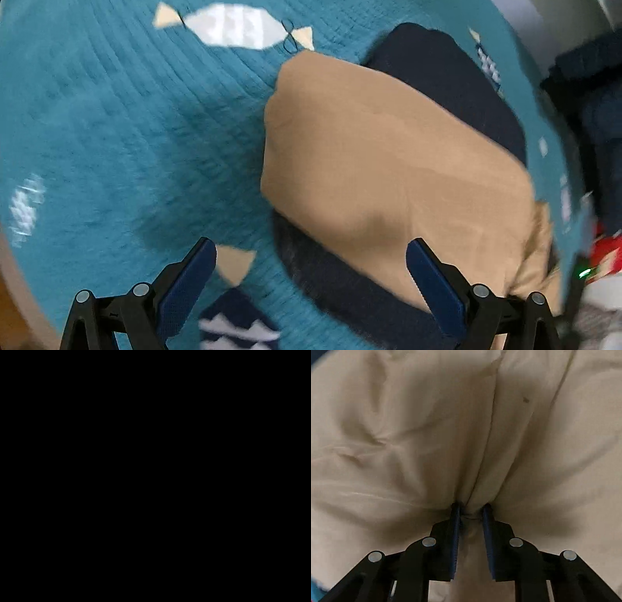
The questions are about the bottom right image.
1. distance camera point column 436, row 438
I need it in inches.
3.7 inches.
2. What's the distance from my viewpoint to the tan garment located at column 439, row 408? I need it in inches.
3.6 inches.
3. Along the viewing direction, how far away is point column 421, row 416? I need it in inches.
3.6 inches.
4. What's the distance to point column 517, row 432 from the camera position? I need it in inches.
3.8 inches.
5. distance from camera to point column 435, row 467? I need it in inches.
3.8 inches.
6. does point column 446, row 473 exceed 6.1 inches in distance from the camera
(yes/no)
No.
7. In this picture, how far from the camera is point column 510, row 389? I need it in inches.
3.5 inches.
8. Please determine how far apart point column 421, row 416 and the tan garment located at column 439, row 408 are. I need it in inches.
0.4 inches.
